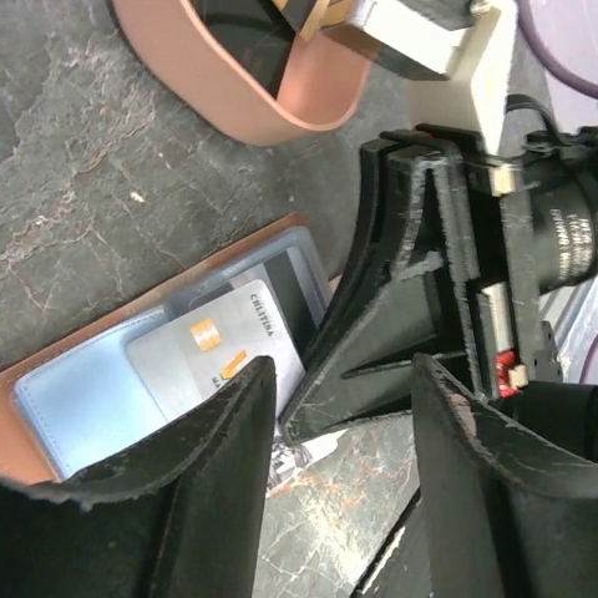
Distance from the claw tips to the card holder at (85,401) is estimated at 8 centimetres.
